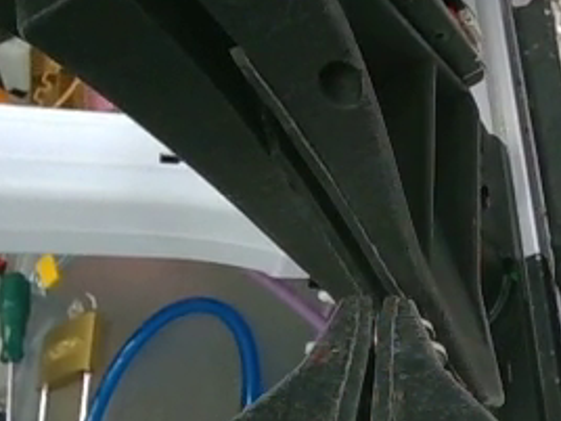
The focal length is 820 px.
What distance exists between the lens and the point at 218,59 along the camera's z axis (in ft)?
0.52

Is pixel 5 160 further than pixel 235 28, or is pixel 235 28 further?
pixel 5 160

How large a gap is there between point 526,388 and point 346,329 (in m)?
0.32

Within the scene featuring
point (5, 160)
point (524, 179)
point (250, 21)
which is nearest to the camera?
point (250, 21)

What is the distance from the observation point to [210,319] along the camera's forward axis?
2.032 feet

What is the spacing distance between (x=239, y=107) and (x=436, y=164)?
0.205ft

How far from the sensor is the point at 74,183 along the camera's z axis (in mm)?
344

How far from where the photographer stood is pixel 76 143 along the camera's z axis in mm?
355

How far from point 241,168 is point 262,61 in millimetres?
24

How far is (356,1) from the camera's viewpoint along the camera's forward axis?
0.17 metres

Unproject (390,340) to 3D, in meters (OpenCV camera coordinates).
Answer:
(0.016, 0.019, 0.117)

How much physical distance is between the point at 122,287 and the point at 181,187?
1.247ft

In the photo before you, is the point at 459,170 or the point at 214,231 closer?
the point at 459,170

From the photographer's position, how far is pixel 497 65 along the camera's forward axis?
534 mm

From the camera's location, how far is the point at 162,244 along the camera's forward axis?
1.188 feet

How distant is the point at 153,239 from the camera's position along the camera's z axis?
361 millimetres

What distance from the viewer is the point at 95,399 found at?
66.1 cm

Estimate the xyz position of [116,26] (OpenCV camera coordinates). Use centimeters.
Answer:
(-2.8, -3.2, 14.7)

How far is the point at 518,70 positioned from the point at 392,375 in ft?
1.51

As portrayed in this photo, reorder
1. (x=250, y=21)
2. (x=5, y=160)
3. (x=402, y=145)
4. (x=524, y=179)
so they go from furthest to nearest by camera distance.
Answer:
(x=524, y=179) > (x=5, y=160) > (x=402, y=145) > (x=250, y=21)

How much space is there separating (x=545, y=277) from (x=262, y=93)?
330 mm

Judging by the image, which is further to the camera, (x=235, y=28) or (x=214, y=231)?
(x=214, y=231)

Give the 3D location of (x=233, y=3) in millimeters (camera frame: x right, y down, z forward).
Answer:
(-8, -36, 144)
